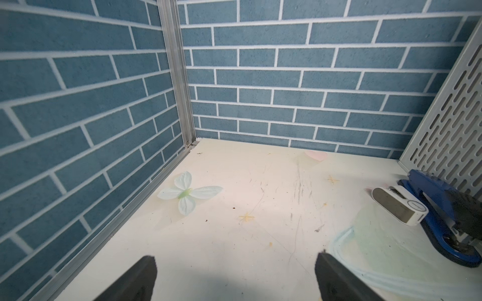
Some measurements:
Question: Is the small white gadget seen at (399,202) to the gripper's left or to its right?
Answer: Right.

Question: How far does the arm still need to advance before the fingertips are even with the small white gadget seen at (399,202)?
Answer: 140 mm.

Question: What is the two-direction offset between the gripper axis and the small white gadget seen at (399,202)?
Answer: Right: 250 mm, down: 82 mm.

